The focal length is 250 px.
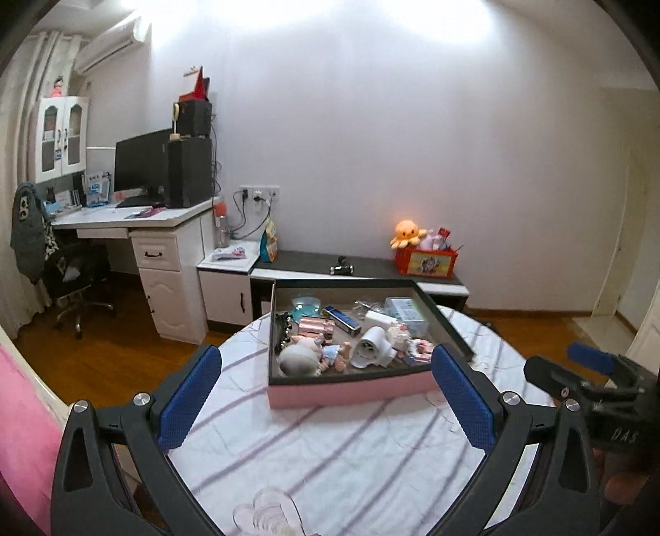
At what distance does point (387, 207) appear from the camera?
1.431 meters

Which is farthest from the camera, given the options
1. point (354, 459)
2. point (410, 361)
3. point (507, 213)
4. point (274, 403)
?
point (507, 213)

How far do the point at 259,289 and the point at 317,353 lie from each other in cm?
100.8

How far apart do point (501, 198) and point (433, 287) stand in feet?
2.716

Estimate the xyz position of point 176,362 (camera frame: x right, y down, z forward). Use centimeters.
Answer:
(-78.6, 48.6, 113.5)

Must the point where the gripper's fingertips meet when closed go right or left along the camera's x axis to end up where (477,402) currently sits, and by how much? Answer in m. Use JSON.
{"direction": "right", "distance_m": 0.052}

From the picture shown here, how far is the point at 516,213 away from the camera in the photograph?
1365mm

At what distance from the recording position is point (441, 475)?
0.623 ft

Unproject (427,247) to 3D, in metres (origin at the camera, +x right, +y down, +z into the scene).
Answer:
(0.573, -0.134, 1.321)

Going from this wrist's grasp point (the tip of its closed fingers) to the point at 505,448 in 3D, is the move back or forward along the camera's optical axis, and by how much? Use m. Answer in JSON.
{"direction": "back", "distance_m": 0.088}

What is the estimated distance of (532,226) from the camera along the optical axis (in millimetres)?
1385

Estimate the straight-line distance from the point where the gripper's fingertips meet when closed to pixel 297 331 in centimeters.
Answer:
28.5

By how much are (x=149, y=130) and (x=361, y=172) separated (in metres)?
1.467

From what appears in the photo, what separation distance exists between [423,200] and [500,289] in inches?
38.23

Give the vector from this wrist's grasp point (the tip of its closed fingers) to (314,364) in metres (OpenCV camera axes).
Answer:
(-0.011, 0.073, 0.149)

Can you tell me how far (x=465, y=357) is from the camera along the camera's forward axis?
300 mm

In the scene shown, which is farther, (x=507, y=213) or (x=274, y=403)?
(x=507, y=213)

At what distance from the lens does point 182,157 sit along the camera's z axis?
1023 millimetres

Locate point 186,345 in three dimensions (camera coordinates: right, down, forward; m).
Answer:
(-0.785, 0.424, 1.258)

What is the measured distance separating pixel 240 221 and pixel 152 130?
96.1 centimetres

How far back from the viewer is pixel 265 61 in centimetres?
107.7

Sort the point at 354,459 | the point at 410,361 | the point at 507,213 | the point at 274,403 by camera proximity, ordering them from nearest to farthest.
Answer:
the point at 354,459
the point at 274,403
the point at 410,361
the point at 507,213

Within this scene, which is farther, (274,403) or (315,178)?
(315,178)

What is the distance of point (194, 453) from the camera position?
0.648 feet

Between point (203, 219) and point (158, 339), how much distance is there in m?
0.769

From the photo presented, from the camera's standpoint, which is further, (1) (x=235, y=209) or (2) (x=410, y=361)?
(1) (x=235, y=209)

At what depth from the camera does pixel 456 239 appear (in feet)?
4.868
